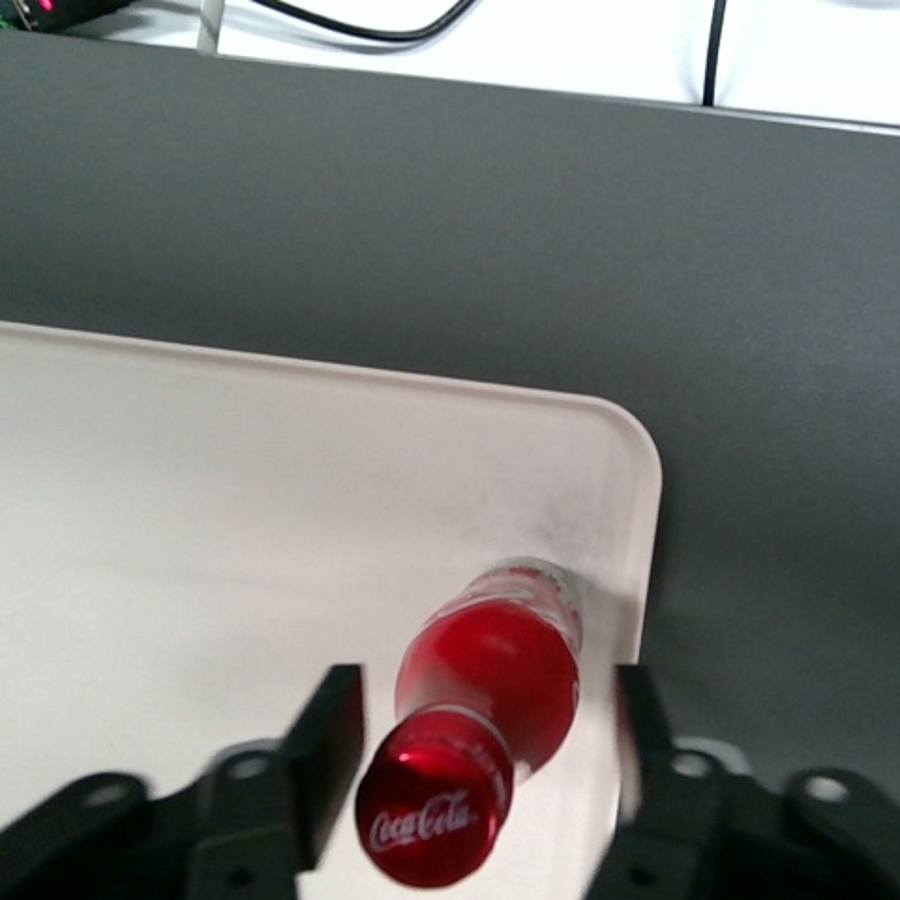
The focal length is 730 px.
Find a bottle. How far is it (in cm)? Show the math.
Position in the image: (488, 670)
Edges: (396, 695), (555, 750)
Apparent size = √((555 - 396)² + (750 - 695)²) = 168 px
Physical size ≈ 4.4 cm
Depth = focal length · physical size / apparent size = 730 · 4.4 / 168 = 19.1 cm
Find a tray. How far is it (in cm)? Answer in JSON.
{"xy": [164, 529], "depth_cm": 32.4}
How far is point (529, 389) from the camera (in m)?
0.32
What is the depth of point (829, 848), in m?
0.09
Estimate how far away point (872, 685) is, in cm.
30.3
